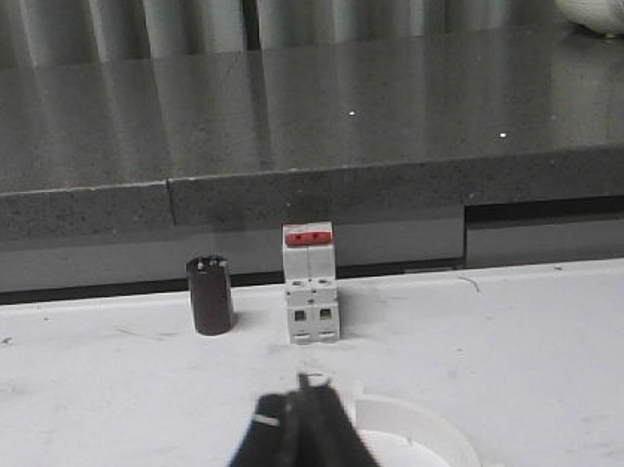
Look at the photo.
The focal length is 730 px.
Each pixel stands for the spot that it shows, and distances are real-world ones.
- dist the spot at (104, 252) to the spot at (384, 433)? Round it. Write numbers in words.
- twenty-nine centimetres
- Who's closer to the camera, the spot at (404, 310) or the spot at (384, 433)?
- the spot at (384, 433)
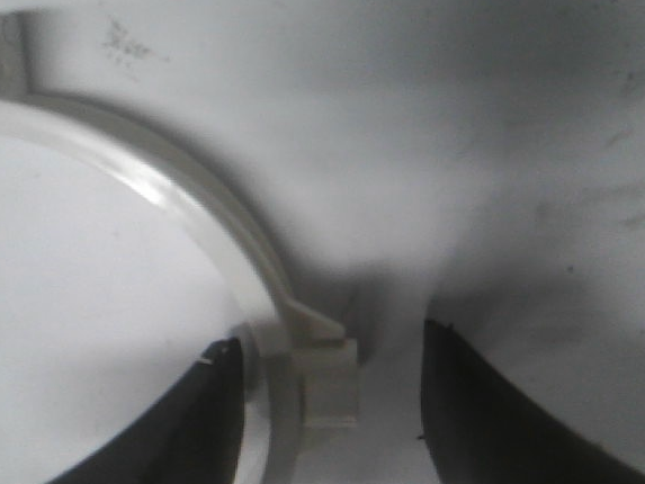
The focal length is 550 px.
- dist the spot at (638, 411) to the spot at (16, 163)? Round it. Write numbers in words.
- fifteen centimetres
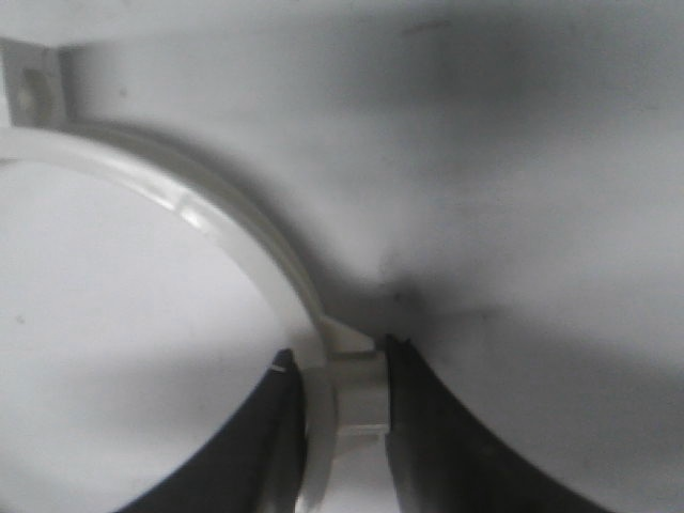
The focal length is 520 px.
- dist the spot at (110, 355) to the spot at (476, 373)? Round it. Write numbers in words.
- nine centimetres
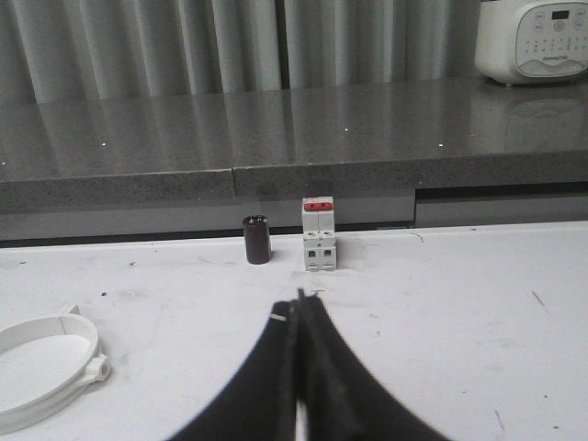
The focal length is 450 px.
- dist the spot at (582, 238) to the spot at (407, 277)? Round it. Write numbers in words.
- twenty-two centimetres
